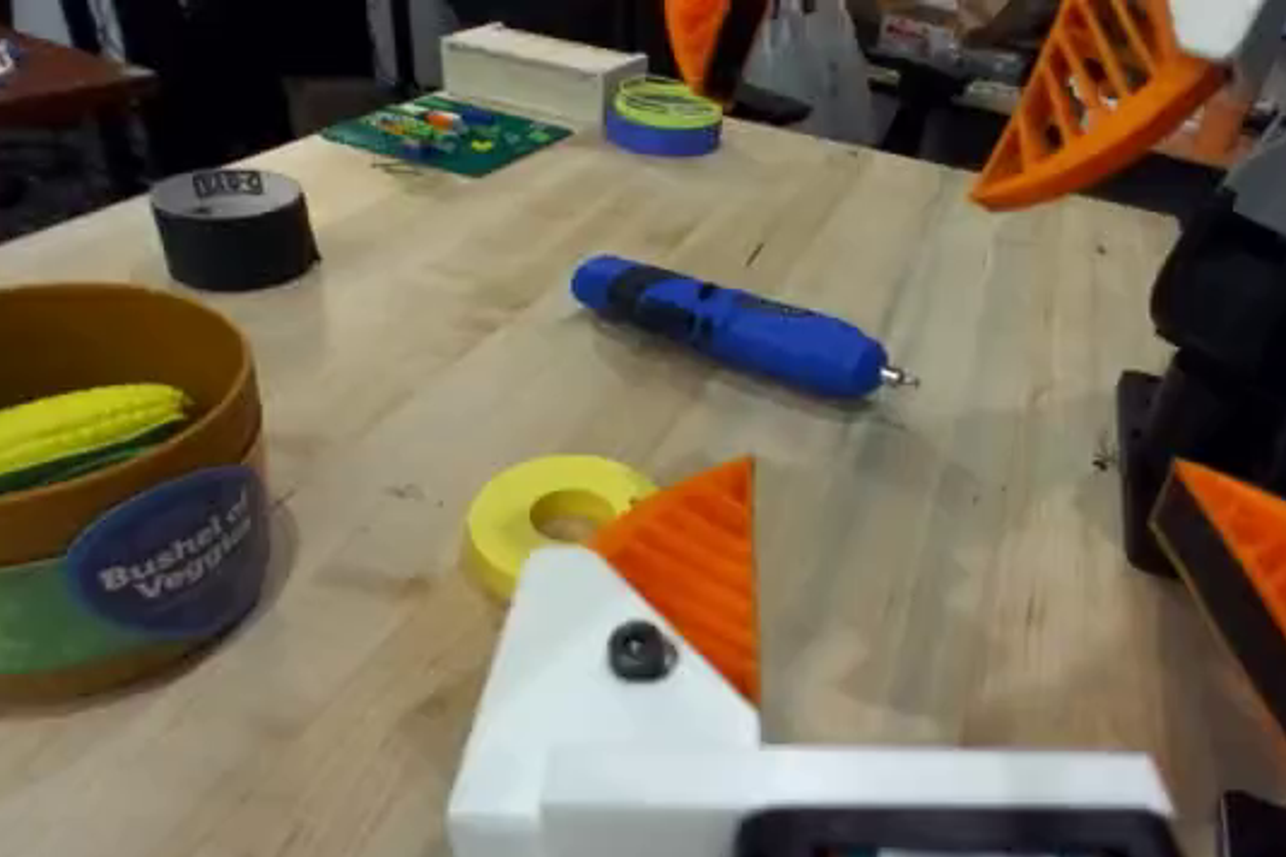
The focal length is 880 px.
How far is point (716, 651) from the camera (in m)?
0.142
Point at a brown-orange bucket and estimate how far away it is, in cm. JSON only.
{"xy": [136, 521], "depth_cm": 27.1}
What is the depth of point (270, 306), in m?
0.535
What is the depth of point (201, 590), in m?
0.307
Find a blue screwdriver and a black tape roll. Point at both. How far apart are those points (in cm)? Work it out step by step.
Blue screwdriver: pixel (740, 326), depth ≈ 51.7 cm
Black tape roll: pixel (232, 222), depth ≈ 52.4 cm
Gap in the image plane ≈ 31.0 cm
Depth gap = 52.4 − 51.7 = 0.7 cm
Total distance = √(gap in the image plane² + depth gap²) = √(31.0² + 0.7²) = 31.0 cm
